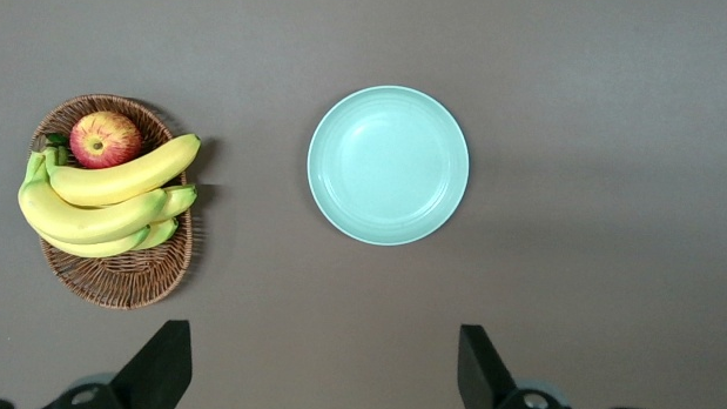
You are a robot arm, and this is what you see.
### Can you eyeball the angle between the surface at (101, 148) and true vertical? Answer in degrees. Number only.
78

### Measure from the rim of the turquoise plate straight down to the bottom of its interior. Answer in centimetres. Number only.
2

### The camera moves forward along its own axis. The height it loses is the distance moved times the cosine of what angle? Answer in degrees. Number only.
12

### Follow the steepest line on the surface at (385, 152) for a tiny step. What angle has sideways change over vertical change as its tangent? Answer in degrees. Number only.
90

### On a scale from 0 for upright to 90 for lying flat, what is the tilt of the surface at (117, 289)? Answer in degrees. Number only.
57

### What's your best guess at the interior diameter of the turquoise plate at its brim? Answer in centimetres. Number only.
19

